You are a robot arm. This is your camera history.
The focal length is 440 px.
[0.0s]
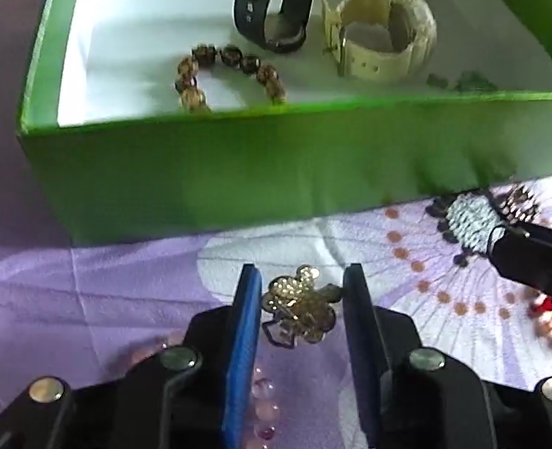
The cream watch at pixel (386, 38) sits 10.1 in from the camera.
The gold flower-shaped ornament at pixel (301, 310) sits 4.9 in from the camera.
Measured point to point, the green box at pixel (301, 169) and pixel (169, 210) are 1.9 in apart.
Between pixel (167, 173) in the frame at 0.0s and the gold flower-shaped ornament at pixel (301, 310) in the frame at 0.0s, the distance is 2.3 in.
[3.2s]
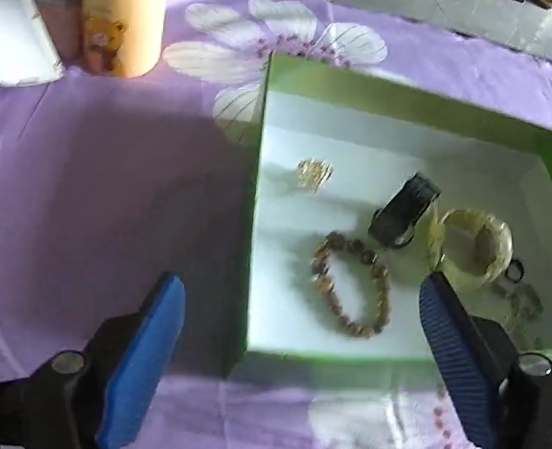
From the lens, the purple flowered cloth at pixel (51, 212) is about 10.2 in away.
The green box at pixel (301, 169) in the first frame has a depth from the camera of 5.9 in.
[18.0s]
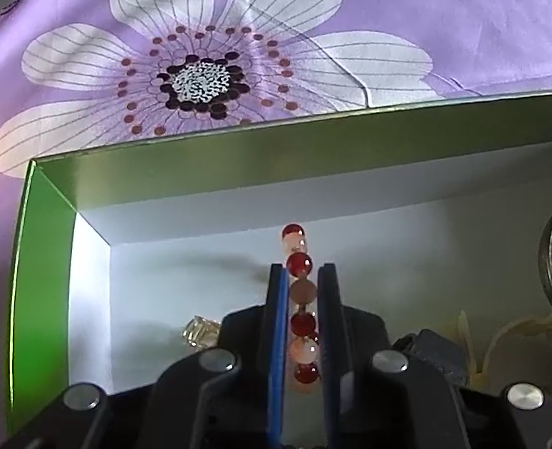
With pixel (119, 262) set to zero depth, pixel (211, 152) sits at -2.0 in.
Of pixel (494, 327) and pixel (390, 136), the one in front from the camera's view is pixel (390, 136).
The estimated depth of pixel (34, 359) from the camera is 4.4 in.
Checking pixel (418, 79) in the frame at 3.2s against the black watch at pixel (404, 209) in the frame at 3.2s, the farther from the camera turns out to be pixel (418, 79) in the frame at 3.2s.
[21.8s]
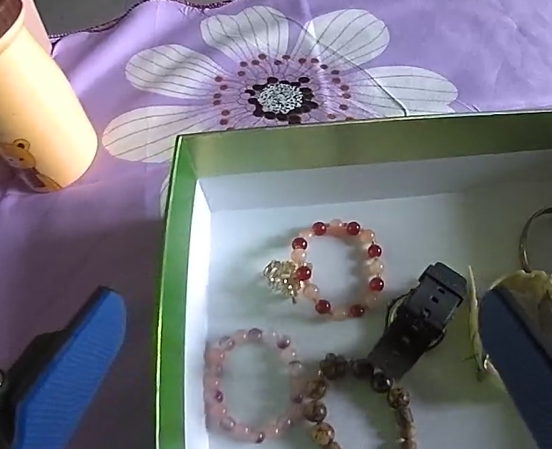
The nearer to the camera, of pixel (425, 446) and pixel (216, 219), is pixel (425, 446).
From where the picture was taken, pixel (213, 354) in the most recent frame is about 8.7 in away.
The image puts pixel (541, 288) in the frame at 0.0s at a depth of 5.4 in.
